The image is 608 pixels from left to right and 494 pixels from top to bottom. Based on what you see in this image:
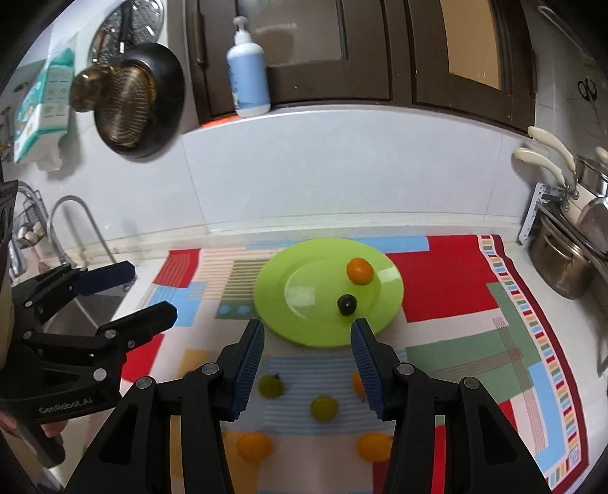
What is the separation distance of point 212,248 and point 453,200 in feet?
1.61

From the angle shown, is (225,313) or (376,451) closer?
(376,451)

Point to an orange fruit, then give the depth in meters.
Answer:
(358, 270), 0.331 meters

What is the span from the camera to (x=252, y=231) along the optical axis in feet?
1.41

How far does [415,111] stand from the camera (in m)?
0.31

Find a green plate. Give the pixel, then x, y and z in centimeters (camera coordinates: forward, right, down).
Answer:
(300, 288), at (35.6, -1.2, 4.1)

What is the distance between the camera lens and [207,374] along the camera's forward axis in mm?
72

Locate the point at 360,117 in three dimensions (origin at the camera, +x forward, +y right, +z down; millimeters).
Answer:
(304, 81, -221)

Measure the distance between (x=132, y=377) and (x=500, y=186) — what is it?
2.415 ft

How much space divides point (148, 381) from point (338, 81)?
0.45m

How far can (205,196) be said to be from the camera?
0.40m

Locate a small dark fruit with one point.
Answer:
(347, 304)

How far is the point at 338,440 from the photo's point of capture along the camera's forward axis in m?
0.18

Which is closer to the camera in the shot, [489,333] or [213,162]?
[489,333]

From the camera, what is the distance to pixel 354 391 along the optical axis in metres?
0.23

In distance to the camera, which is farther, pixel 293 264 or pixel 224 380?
pixel 293 264

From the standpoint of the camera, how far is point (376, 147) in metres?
0.33

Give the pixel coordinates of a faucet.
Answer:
[97,229]

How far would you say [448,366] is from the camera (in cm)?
23.0

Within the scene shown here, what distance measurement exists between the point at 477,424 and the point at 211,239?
47.2 cm

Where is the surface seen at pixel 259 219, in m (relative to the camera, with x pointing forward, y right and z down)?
(0.426, -0.090, -0.079)
